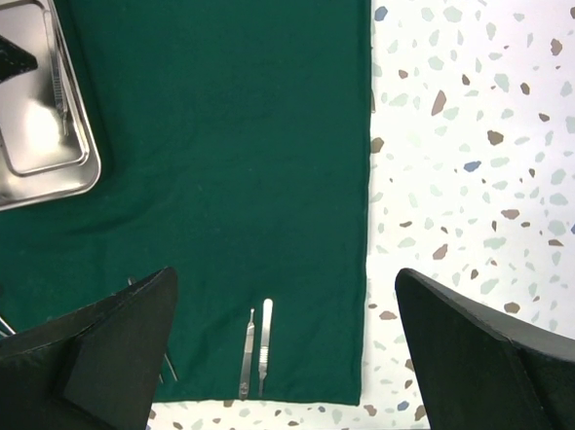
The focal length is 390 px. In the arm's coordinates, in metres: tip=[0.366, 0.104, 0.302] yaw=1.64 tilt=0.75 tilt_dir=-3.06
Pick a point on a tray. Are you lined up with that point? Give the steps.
Tray: pixel (33, 152)
Where the gripper would land if lowered vertically: (292, 215)
Error right in the picture ~ -0.290 m
Error up in the picture ~ 0.072 m
Picture right, in the arm's axes = (cos(yaw), sin(yaw)) = (cos(1.64), sin(1.64)) = (-0.069, 0.998)
Picture up, in the arm's axes = (-sin(yaw), cos(yaw)) = (-0.998, -0.069)
Move = error right * picture right + error up * picture up = -0.290 * (-0.069, 0.998) + 0.072 * (-0.998, -0.069) = (-0.052, -0.294) m
New position = tip + move = (0.366, 0.104) + (-0.052, -0.294) = (0.314, -0.190) m
Distance to move = sqrt((-0.052)**2 + (-0.294)**2) = 0.299 m
Lined up (within 0.02 m)? 0.299 >= 0.02, so no
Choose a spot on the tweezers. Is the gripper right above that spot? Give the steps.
Tweezers: pixel (244, 388)
Where the gripper would land if lowered vertically: (292, 215)
Error right in the picture ~ -0.060 m
Error up in the picture ~ -0.218 m
Picture right, in the arm's axes = (cos(yaw), sin(yaw)) = (cos(1.64), sin(1.64)) = (-0.069, 0.998)
Picture up, in the arm's axes = (-sin(yaw), cos(yaw)) = (-0.998, -0.069)
Move = error right * picture right + error up * picture up = -0.060 * (-0.069, 0.998) + (-0.218) * (-0.998, -0.069) = (0.222, -0.045) m
New position = tip + move = (0.366, 0.104) + (0.222, -0.045) = (0.588, 0.059) m
Distance to move = sqrt(0.222**2 + (-0.045)**2) = 0.227 m
Lined up (within 0.02 m)? 0.227 >= 0.02, so no
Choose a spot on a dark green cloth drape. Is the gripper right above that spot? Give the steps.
Dark green cloth drape: pixel (228, 98)
Where the gripper would land if lowered vertically: (292, 215)
Error right in the picture ~ -0.068 m
Error up in the picture ~ 0.126 m
Picture right, in the arm's axes = (cos(yaw), sin(yaw)) = (cos(1.64), sin(1.64)) = (-0.069, 0.998)
Picture up, in the arm's axes = (-sin(yaw), cos(yaw)) = (-0.998, -0.069)
Move = error right * picture right + error up * picture up = -0.068 * (-0.069, 0.998) + 0.126 * (-0.998, -0.069) = (-0.121, -0.077) m
New position = tip + move = (0.366, 0.104) + (-0.121, -0.077) = (0.245, 0.027) m
Distance to move = sqrt((-0.121)**2 + (-0.077)**2) = 0.143 m
Lined up (within 0.02 m)? 0.143 >= 0.02, so no
